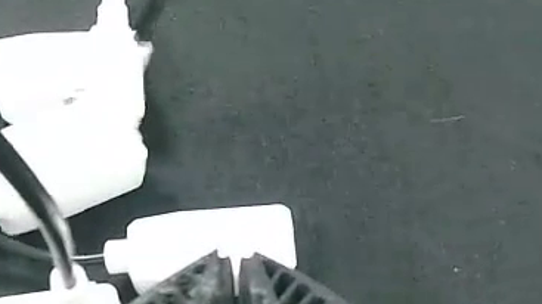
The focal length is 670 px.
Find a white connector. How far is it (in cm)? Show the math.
Pixel: (160, 245)
Endpoints: (105, 256), (293, 236)
Size in the image = √((293 - 105)² + (256 - 236)²) = 189 px
Real size ≈ 5.5 cm
Depth = focal length · real size / size in the image = 670 · 5.5 / 189 = 19.5 cm
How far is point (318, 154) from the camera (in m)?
0.248
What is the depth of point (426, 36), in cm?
28.8
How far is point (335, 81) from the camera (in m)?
0.268
